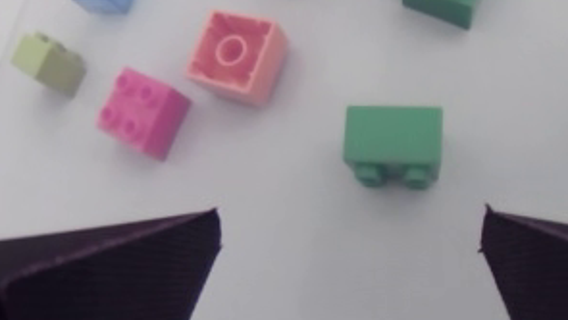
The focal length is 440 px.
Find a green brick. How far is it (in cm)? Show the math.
Location: (393, 141)
Edges: (343, 148), (439, 148)
Size in the image = 439 - 343 = 96 px
Physical size ≈ 3.1 cm
Depth = focal length × physical size / size in the image = 440 × 3.1 / 96 = 14.2 cm
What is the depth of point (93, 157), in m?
0.192
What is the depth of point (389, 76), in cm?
17.9
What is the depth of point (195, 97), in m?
0.192
